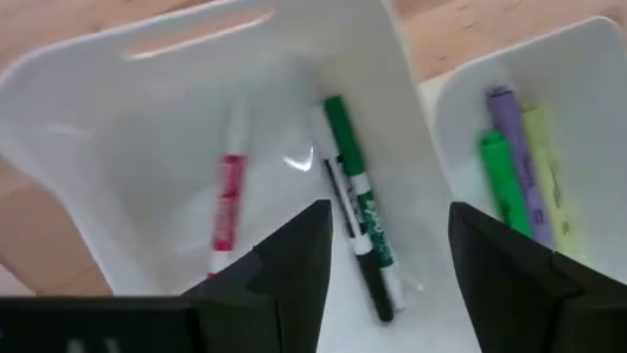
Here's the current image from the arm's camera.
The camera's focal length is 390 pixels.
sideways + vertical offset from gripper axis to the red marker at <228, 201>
Left: 8.0 centimeters and down: 3.4 centimeters.

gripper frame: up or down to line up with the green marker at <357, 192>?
Down.

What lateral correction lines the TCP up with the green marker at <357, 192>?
Left: 1.4 centimeters.

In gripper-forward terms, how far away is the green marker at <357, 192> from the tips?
10.7 centimeters.

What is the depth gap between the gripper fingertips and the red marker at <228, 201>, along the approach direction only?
8.1 centimeters.

